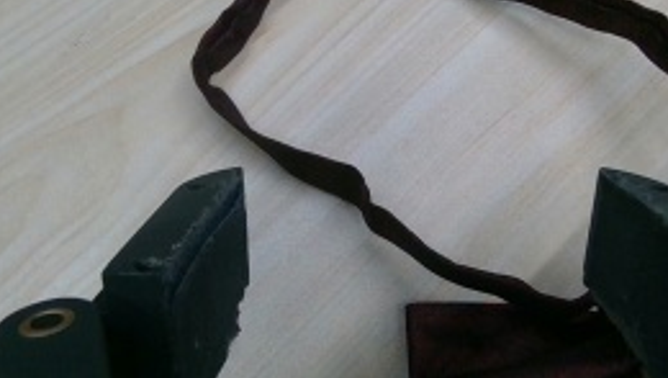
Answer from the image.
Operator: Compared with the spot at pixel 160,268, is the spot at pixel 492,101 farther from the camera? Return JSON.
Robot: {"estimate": true}
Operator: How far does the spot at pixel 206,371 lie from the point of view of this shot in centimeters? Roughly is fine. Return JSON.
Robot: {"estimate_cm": 8}
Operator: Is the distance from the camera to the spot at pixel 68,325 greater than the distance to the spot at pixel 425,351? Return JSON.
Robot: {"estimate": false}
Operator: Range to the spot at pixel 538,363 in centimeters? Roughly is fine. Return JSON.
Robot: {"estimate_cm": 13}
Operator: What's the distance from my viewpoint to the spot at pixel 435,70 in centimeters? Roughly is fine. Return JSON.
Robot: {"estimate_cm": 17}
